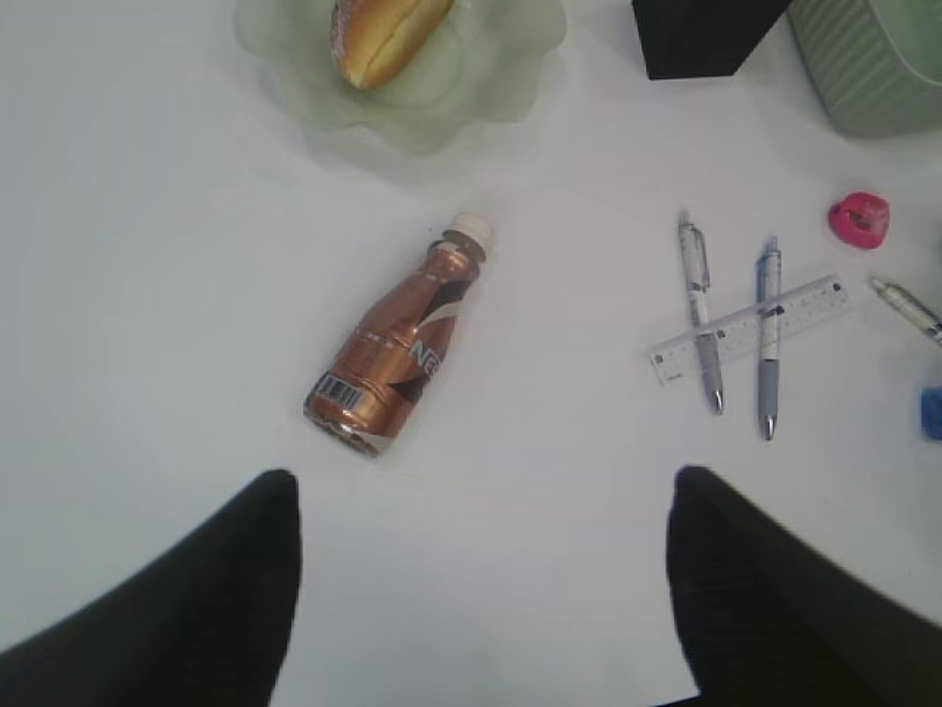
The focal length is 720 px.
<question>How far away is the bread at (377, 36) from the hand's fingertips, in centimetres? Reply in plain English.</question>
<answer>Straight-line range from the fingertips to the bread at (377, 36): 42.3 centimeters.</answer>
